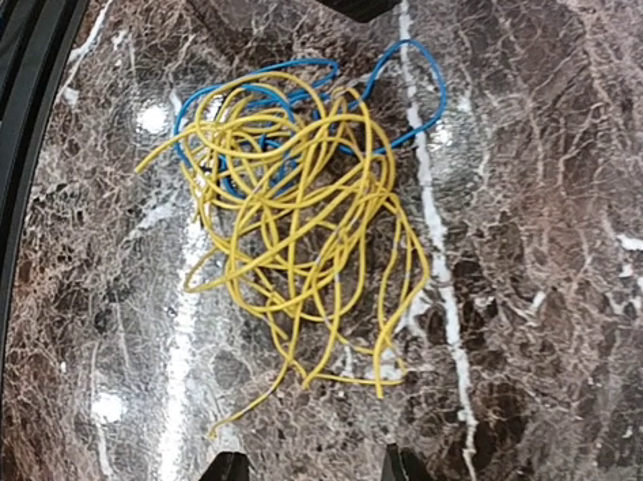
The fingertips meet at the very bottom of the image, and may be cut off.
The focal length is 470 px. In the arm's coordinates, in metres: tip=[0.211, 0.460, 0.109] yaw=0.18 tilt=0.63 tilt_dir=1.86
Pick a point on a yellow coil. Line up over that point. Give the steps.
Yellow coil: at (303, 215)
Where the gripper would land: (335, 400)
Offset right in the picture ~ -0.012 m
Offset up in the picture ~ 0.079 m
Picture right, in the arm's axes = (cos(yaw), sin(yaw)) = (cos(0.18), sin(0.18)) = (0.984, 0.179)
Picture up, in the arm's axes = (-sin(yaw), cos(yaw)) = (-0.179, 0.984)
Move = offset right * picture right + offset up * picture up = -0.012 * (0.984, 0.179) + 0.079 * (-0.179, 0.984) = (-0.026, 0.076) m
New position = tip + move = (0.211, 0.460) + (-0.026, 0.076) = (0.185, 0.536) m
Distance to move = sqrt((-0.026)**2 + 0.076**2) = 0.080 m
Lined up already (within 0.02 m)? 0.080 >= 0.02, so no
